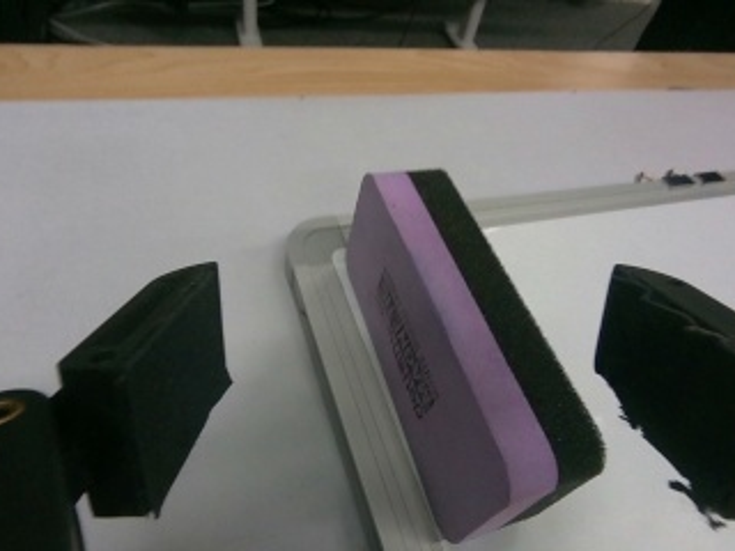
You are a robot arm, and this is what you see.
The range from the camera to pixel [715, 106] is 376 mm.
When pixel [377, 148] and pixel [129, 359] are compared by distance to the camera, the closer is pixel [129, 359].
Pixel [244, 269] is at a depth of 203 mm.
